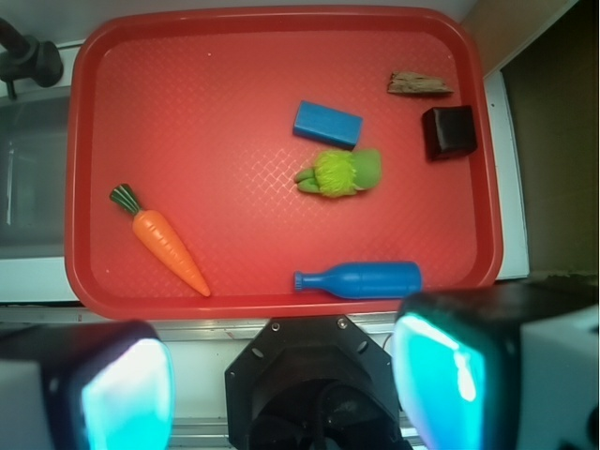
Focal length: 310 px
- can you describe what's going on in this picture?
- a handful of small objects are spread out on a tray, including a toy-looking carrot, a bottle, a couple of blocks, a brown woody piece and a fuzzy green thing. there's part of a sink with a tap on the left, and dark gripper parts with glowing cyan patches along the bottom.
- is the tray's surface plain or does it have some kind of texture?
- it has a fine crisscross, diamond-like texture.
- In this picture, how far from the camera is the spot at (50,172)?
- About 0.32 metres from the camera.
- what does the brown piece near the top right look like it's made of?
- it looks like a rough bit of wood or bark.
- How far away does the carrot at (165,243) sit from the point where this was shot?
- Its depth is about 0.30 metres.
